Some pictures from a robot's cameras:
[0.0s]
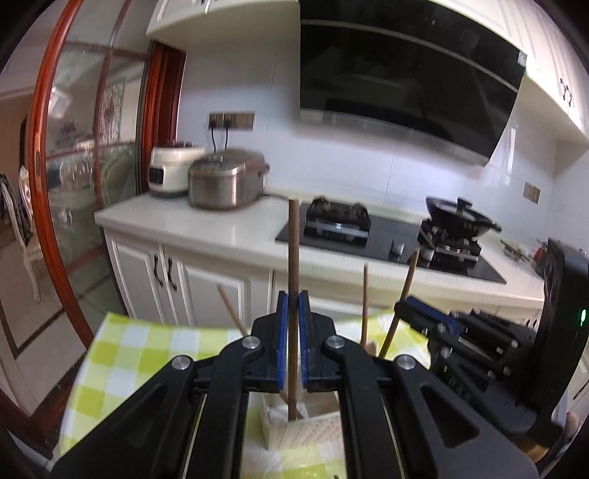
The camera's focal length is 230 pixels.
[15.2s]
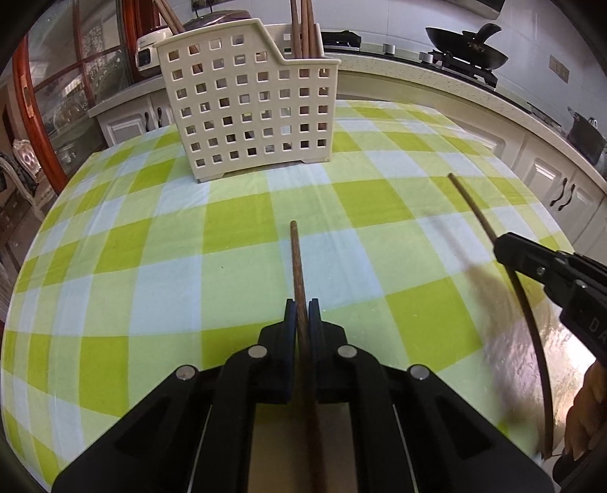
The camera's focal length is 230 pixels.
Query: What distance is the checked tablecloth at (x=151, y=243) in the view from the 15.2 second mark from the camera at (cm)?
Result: The checked tablecloth at (x=151, y=243) in the view from the 15.2 second mark sits about 16.6 cm away.
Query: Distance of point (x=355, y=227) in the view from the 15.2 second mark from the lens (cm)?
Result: I'd say 17.2 cm.
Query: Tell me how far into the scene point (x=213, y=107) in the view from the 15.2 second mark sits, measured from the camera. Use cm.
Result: Point (x=213, y=107) in the view from the 15.2 second mark sits about 15.7 cm away.
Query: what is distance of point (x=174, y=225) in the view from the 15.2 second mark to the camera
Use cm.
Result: Its depth is about 17.7 cm.
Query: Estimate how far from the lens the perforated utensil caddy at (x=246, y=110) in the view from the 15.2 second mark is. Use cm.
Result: I'd estimate 16.7 cm.
